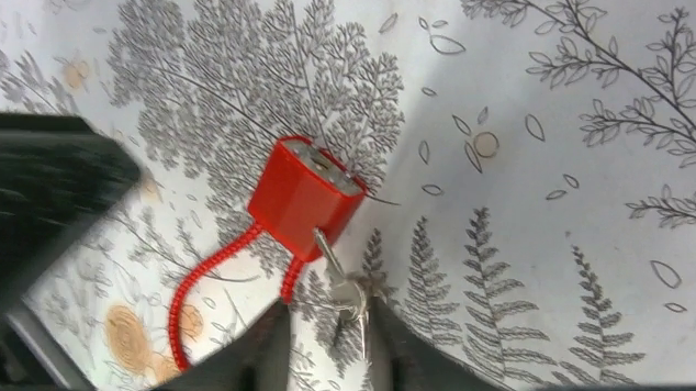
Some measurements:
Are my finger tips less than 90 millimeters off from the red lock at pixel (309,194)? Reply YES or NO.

YES

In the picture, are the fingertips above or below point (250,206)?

below

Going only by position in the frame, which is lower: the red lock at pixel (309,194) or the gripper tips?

the gripper tips

